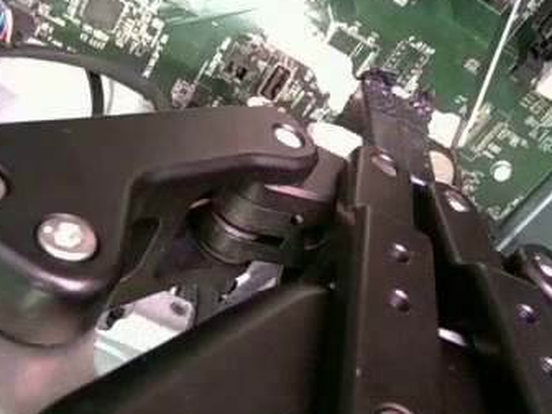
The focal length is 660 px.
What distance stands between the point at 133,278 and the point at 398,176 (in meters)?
0.052

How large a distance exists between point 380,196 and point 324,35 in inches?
4.43

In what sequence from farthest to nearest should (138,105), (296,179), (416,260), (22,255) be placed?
(138,105) > (296,179) > (416,260) > (22,255)

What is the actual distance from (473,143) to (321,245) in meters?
0.128

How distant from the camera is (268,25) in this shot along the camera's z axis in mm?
209

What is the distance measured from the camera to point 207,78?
222 mm

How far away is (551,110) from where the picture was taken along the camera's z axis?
0.216 meters

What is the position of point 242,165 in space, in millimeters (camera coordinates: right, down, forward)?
(-5, -7, 104)

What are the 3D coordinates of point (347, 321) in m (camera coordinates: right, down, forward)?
(0.008, 0.013, 0.077)

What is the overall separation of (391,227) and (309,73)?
12.8 cm

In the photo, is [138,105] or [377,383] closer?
[377,383]

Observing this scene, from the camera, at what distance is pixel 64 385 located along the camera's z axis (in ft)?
0.231

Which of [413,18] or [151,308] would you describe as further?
[413,18]

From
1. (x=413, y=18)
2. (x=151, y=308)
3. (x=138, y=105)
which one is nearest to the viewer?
(x=151, y=308)

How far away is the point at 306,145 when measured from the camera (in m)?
0.117

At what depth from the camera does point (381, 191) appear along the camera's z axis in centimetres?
11.2

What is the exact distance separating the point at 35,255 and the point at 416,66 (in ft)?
0.549

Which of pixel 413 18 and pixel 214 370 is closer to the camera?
pixel 214 370

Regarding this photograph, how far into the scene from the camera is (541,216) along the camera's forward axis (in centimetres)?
23.1

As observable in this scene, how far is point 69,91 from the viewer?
0.245 m

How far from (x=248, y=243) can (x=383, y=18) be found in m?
0.118

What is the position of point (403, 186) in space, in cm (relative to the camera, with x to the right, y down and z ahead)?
(2.4, -0.4, 11.9)

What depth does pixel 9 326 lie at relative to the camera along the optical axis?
0.071 metres
